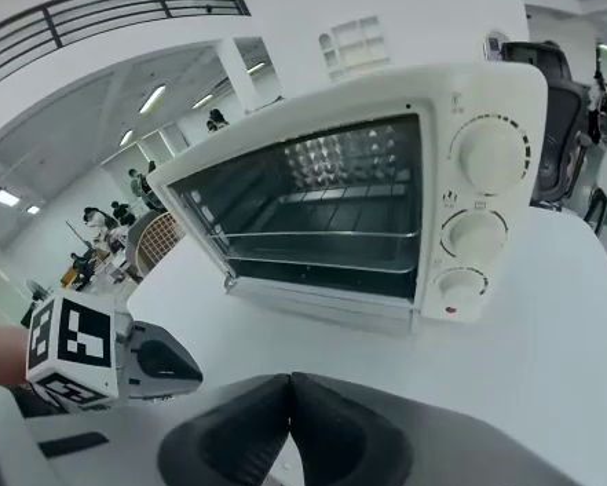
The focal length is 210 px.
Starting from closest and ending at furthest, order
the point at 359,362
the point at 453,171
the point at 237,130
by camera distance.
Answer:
the point at 453,171, the point at 237,130, the point at 359,362

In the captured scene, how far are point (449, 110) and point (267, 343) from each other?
33.5cm

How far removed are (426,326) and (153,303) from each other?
621 mm

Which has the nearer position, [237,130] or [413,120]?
[413,120]

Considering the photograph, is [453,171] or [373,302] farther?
[373,302]

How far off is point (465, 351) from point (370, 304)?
0.139 metres

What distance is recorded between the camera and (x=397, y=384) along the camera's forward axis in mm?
199

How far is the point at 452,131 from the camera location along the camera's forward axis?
0.356 ft

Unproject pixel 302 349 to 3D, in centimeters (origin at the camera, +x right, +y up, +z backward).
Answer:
(-0.1, -15.1, -27.2)

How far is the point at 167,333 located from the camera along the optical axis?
23.1 cm

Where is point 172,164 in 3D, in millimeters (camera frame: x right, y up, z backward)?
(-160, 102, -229)

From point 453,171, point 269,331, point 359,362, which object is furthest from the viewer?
point 269,331

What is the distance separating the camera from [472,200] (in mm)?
125

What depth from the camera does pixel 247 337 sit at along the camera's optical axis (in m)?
0.312

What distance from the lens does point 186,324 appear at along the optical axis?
37.8 cm

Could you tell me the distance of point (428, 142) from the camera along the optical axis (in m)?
0.125

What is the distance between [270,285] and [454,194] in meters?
0.307

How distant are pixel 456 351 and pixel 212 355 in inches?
14.40

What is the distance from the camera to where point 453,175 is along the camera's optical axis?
0.124m

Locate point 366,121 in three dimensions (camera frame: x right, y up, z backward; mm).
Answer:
(45, 87, -138)

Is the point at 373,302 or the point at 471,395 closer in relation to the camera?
the point at 471,395

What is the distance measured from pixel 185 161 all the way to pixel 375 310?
12.26 inches

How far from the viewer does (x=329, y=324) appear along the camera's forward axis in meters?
0.286
